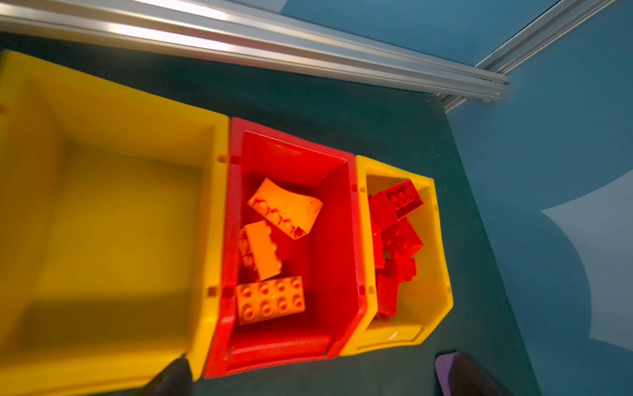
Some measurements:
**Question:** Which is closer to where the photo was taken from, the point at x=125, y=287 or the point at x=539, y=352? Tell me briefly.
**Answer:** The point at x=125, y=287 is closer.

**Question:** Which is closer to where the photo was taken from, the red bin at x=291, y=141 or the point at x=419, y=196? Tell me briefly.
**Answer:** The red bin at x=291, y=141 is closer.

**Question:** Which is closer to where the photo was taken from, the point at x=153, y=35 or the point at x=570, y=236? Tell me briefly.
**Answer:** The point at x=153, y=35 is closer.

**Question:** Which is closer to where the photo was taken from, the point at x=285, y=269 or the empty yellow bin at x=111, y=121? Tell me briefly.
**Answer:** The empty yellow bin at x=111, y=121 is closer.

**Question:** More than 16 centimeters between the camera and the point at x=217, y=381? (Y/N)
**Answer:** Y

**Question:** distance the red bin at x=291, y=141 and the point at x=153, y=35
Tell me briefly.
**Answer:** It comes to 12.1 centimeters.

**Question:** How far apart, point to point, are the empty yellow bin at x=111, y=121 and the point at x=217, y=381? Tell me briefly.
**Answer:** Somewhere around 20.5 centimeters.

